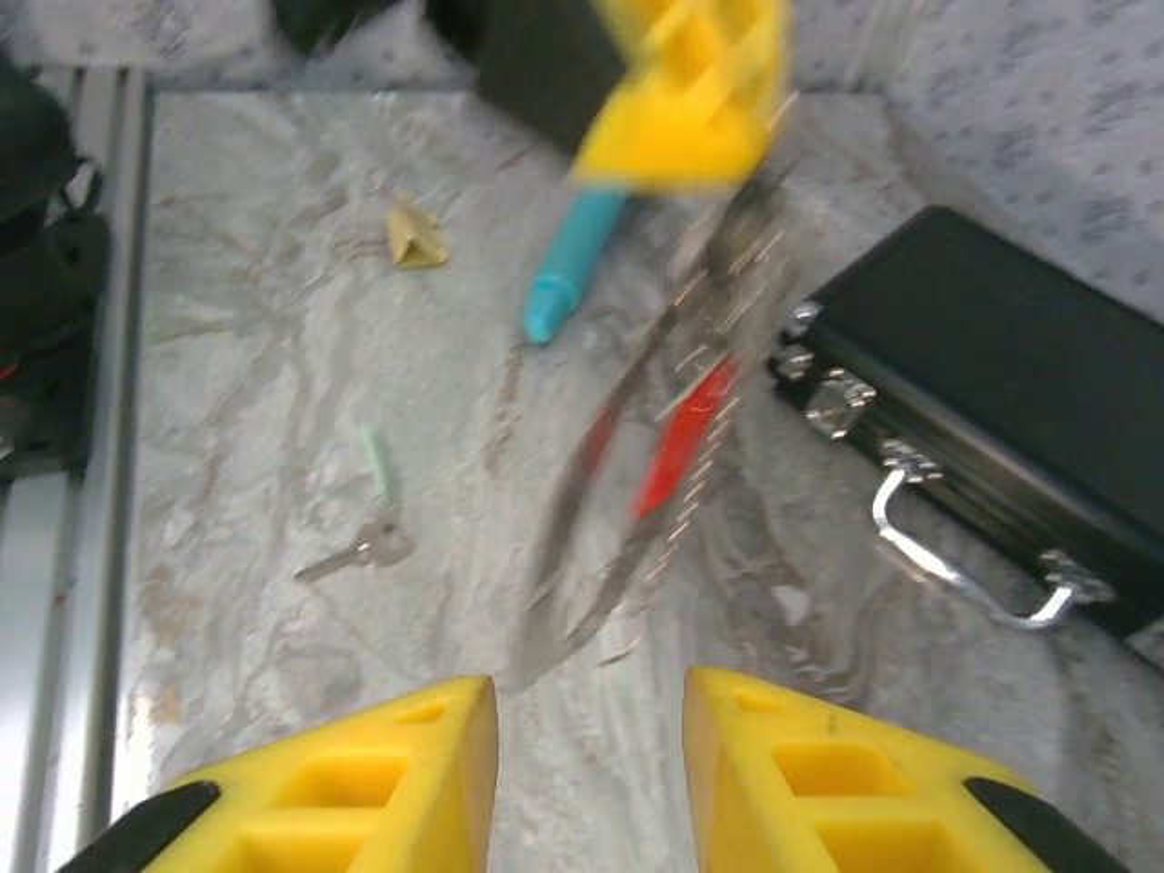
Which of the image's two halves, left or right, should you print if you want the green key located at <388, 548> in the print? left
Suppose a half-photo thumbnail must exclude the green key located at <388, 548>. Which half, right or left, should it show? right
